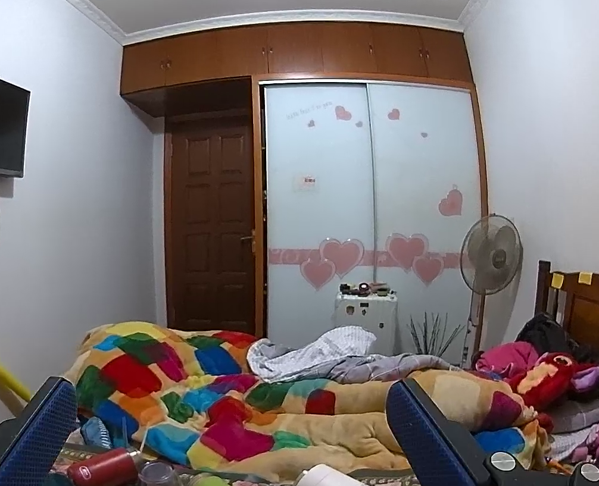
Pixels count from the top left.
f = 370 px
Q: Which is closer to where the photo was taken from, the red bottle seen at (103, 472) or point (530, 250)?
A: the red bottle seen at (103, 472)
Q: Could you estimate how far point (298, 354) is from the camera?
A: I'd estimate 1.2 m.
Q: Is point (101, 312) nearer the camera than point (182, 279), or is it the reverse?
A: Point (101, 312) is nearer.
Q: What is the distance between the camera and point (79, 216)?
A: Point (79, 216) sits about 1.9 m away.
Q: please estimate depth for point (92, 146)
A: Depth: 2.0 m.
Q: From where this photo was taken, how far away is point (280, 452)?
A: Point (280, 452) sits about 0.7 m away.
Q: For the log: distance between point (280, 452) and the red bottle seen at (103, 472)?
A: It comes to 0.4 m.
